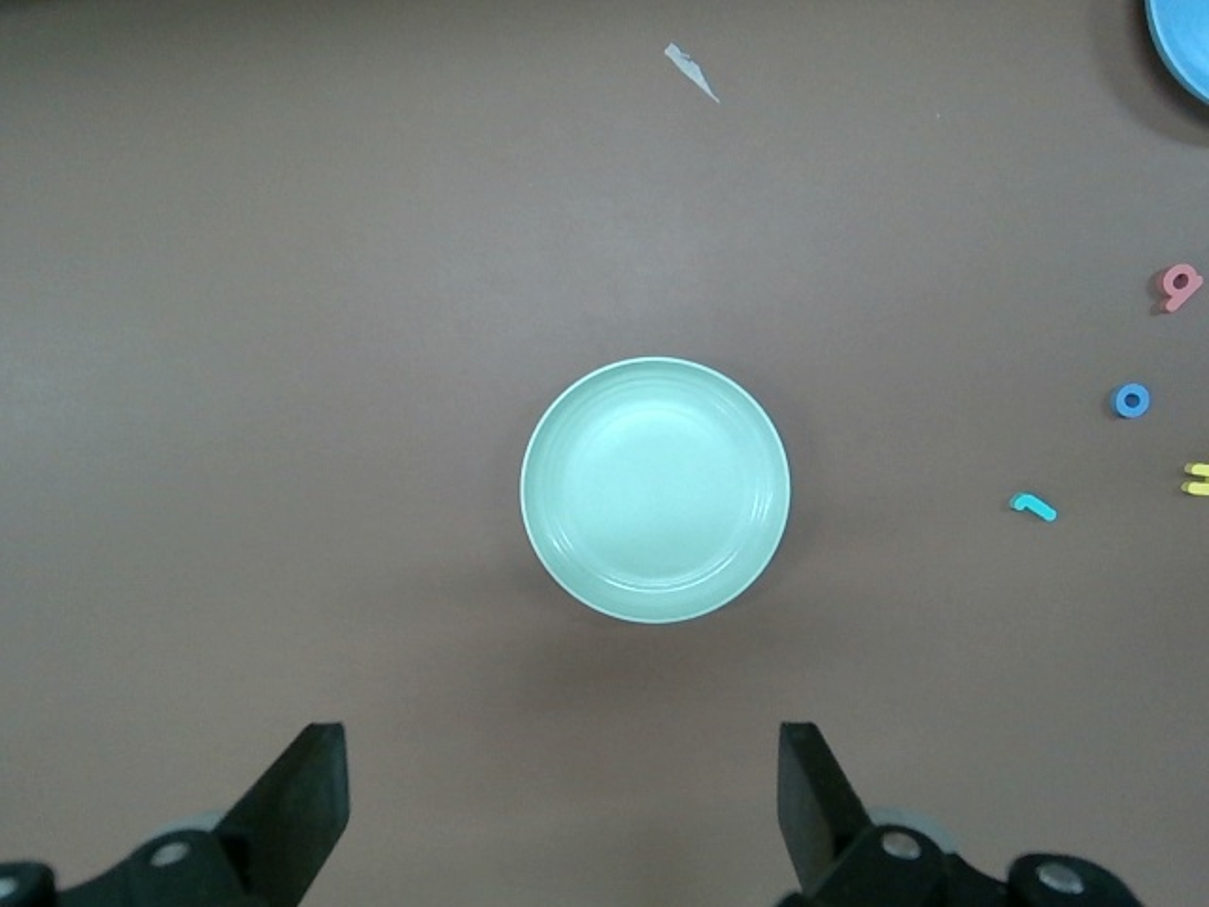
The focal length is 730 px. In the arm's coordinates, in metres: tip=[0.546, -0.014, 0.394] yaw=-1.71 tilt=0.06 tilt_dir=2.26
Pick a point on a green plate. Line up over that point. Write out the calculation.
Green plate: at (654, 488)
Where the gripper would land: (618, 473)
Error right in the picture: about 0.027 m
Error up in the picture: about -0.011 m
Picture right, in the arm's axes = (cos(yaw), sin(yaw)) = (cos(-1.71), sin(-1.71)) = (-0.139, -0.990)
Picture up, in the arm's axes = (-sin(yaw), cos(yaw)) = (0.990, -0.139)
Move = error right * picture right + error up * picture up = 0.027 * (-0.139, -0.990) + (-0.011) * (0.990, -0.139) = (-0.015, -0.025) m
Goal = tip + move = (0.546, -0.014) + (-0.015, -0.025) = (0.531, -0.039) m
Length of the move = sqrt((-0.015)^2 + (-0.025)^2) = 0.029 m
Lined up to begin with (within 0.02 m)? 0.029 >= 0.02, so no
